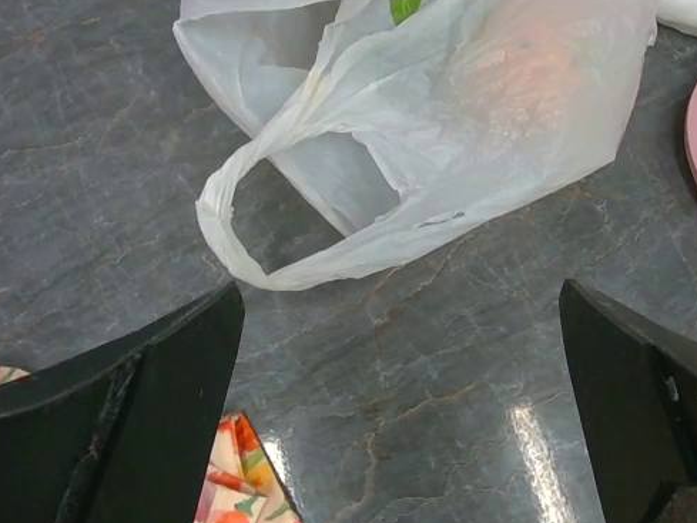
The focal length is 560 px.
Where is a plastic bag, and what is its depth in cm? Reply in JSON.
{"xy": [428, 126], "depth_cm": 35.7}
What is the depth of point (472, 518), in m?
0.352
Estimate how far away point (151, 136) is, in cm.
41.4
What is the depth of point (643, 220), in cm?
43.6
